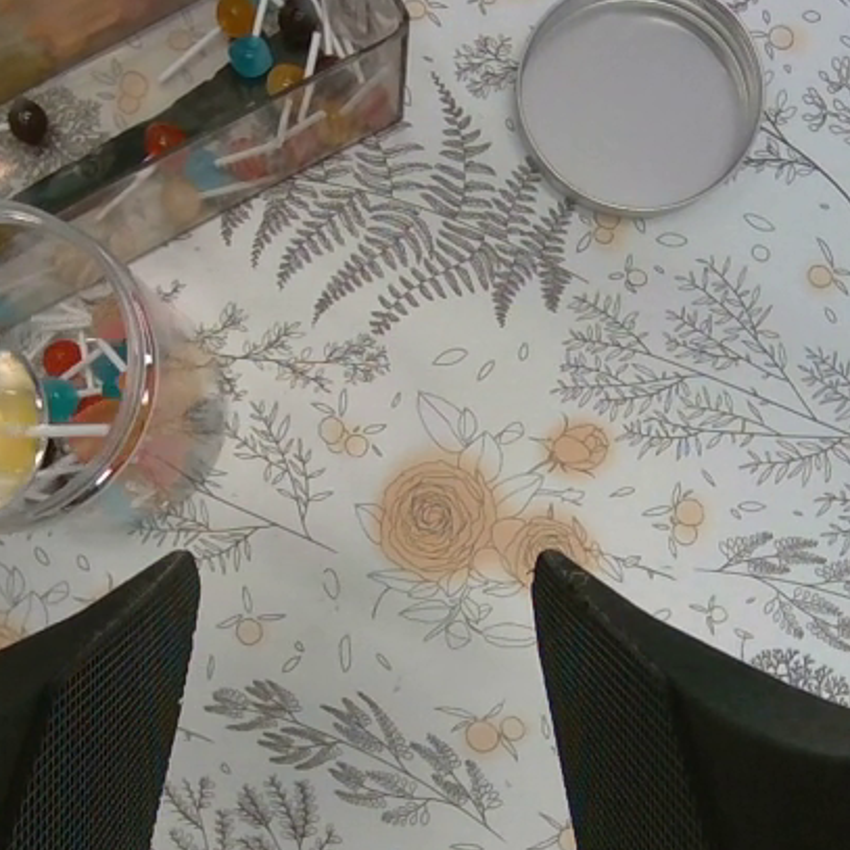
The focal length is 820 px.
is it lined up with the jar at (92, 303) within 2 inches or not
no
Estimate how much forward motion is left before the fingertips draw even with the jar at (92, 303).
5.8 inches ahead.
